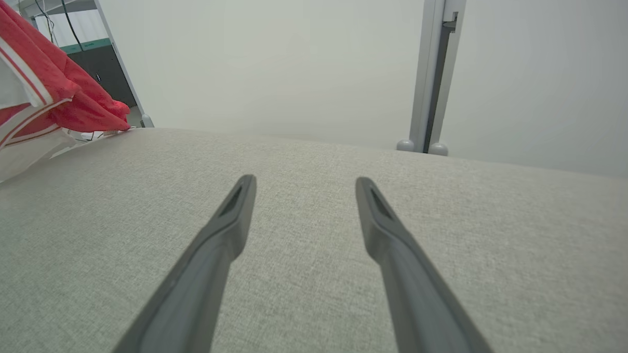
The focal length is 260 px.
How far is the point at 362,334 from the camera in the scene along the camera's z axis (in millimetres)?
140

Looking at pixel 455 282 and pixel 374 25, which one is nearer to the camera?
pixel 455 282

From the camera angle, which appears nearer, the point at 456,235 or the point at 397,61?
the point at 456,235

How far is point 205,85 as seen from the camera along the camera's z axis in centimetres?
76.3

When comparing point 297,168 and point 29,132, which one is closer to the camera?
point 297,168

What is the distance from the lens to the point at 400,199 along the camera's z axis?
235mm

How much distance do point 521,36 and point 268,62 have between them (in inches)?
20.59

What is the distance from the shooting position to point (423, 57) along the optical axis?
0.496 meters

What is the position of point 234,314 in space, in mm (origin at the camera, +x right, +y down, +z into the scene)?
(-49, 84, 154)

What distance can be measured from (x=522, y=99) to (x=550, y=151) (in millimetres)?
124

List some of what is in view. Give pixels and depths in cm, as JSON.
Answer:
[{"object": "garment", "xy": [55, 100], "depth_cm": 33.8}]

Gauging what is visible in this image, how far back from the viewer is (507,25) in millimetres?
419

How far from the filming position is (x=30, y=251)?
214 millimetres

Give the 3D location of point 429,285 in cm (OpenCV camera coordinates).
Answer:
(2.9, 2.7, 6.5)

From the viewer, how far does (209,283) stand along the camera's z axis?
0.212 ft

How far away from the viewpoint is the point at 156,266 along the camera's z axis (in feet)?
0.621

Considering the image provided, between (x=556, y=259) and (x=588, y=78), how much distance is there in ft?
1.453

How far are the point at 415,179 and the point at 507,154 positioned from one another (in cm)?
40.2
